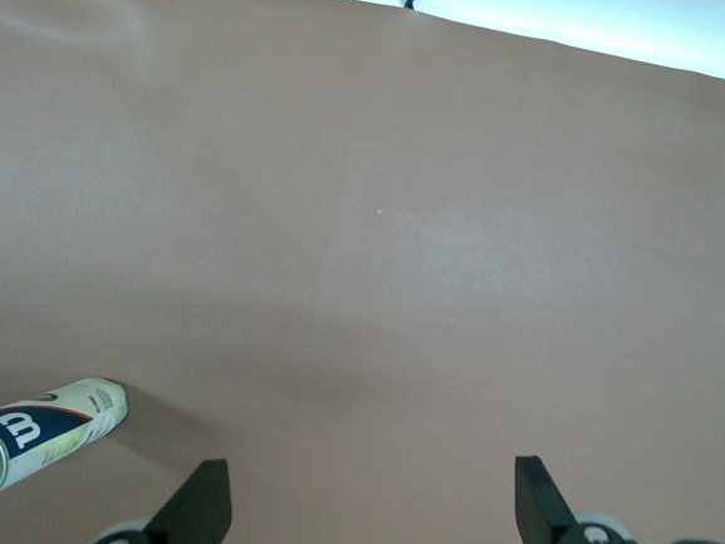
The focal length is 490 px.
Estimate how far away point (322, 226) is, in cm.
63.3
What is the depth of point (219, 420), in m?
0.635
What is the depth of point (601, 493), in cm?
64.5
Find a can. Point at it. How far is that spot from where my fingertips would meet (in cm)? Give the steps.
Where the fingertips would meet: at (372, 466), depth ~ 16.4 cm
Can: at (48, 426), depth ~ 48.2 cm
Ahead = object depth - fingertip depth = 48.2 - 16.4 = 31.8 cm
Right of the fingertips ~ -34.6 cm
Down from the fingertips ~ 7.7 cm
Total distance = sqrt(ahead**2 + right**2 + down**2) = sqrt(31.8**2 + (-34.6)**2 + 7.7**2) = 47.6 cm
